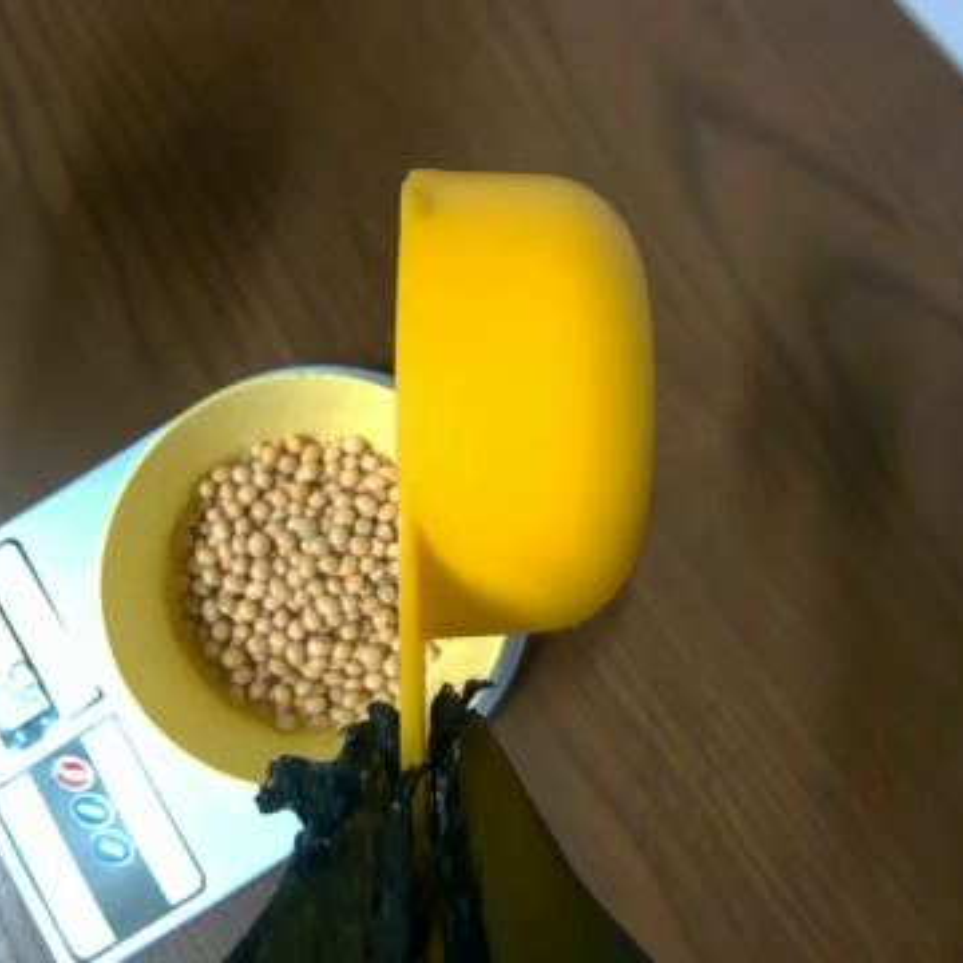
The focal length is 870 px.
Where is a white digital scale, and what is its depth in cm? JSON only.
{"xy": [129, 833], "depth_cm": 29.7}
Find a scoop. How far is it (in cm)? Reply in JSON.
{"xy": [522, 311], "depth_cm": 9.5}
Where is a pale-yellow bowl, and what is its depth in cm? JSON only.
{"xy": [314, 402], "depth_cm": 26.9}
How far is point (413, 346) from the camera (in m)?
0.093
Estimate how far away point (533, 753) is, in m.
0.319
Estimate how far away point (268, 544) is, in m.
0.278
